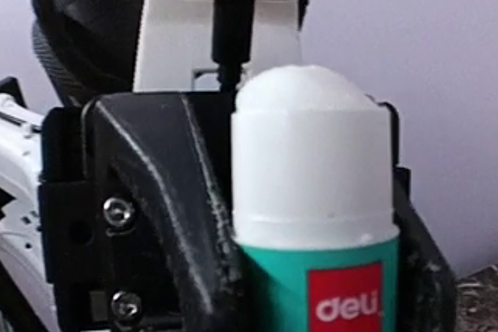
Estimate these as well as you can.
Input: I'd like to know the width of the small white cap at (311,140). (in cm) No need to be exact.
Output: 2
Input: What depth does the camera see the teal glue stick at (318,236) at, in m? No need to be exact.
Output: 0.06
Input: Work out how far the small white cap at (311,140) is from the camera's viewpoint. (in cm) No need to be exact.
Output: 6
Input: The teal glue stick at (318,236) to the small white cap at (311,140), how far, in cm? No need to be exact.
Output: 1
